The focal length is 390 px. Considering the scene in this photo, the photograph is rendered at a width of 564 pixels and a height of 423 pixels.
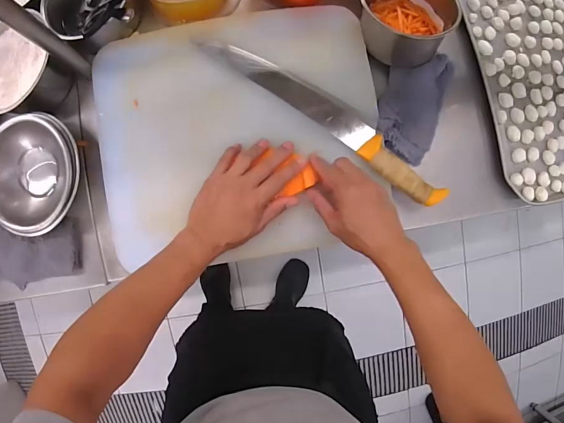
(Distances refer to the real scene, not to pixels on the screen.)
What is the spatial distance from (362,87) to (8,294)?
644mm

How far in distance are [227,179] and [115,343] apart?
23.5cm

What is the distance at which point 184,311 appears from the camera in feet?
4.144

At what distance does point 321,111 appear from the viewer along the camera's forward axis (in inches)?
19.91

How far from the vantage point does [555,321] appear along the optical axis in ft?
4.913

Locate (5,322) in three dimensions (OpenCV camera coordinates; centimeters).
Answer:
(-118.1, 44.9, 128.7)

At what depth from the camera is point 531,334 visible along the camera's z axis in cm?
150.1

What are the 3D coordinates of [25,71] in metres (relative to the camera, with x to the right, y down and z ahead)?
(-0.390, -0.220, 0.468)

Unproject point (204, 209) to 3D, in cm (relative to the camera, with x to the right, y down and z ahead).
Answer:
(-9.5, -0.2, 46.6)

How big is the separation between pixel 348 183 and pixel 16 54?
533 millimetres

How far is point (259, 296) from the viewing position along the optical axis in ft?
4.454

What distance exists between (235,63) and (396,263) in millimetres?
336

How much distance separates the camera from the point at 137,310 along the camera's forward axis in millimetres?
374

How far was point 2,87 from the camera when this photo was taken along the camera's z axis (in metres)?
0.449

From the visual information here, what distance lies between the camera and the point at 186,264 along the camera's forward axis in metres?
0.444

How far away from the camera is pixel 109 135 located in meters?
0.497

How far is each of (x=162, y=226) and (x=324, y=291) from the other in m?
0.962
